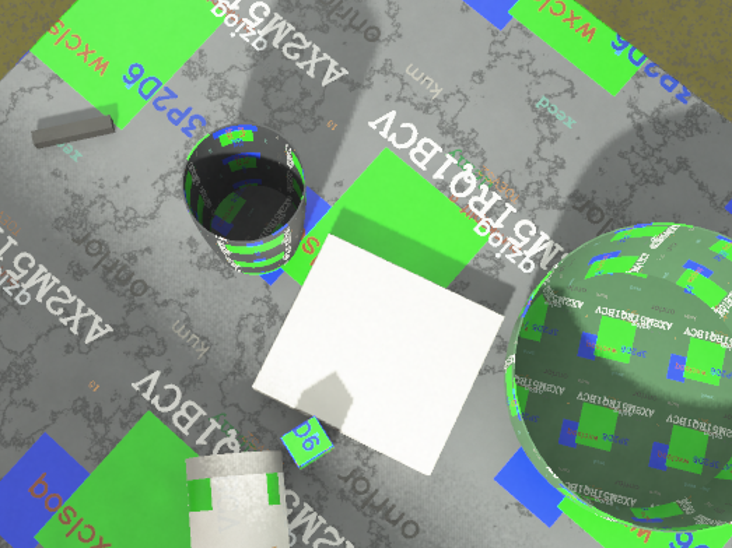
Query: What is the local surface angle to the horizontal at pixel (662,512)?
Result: 74°
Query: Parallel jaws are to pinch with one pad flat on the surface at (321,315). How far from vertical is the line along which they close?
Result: 0°
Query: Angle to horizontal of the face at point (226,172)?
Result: 87°
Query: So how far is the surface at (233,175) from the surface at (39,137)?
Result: 15.6 centimeters
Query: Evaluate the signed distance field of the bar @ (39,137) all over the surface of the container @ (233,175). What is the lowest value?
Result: 9.9 centimeters
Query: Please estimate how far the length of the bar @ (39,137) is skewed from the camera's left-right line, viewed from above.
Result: 12°
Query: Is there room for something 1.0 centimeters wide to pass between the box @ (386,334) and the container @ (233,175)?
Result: Yes
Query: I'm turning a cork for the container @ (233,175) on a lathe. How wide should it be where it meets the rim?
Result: 7.8 centimeters
